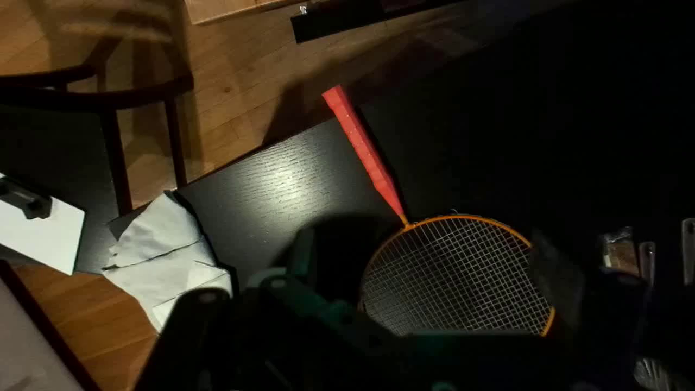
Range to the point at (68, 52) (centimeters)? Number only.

141.9

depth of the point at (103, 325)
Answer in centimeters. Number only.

196.9

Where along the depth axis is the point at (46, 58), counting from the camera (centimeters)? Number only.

143.9

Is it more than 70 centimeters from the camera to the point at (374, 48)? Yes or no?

Yes

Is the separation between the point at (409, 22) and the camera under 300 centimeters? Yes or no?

Yes

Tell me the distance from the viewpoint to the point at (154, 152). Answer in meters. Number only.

1.552

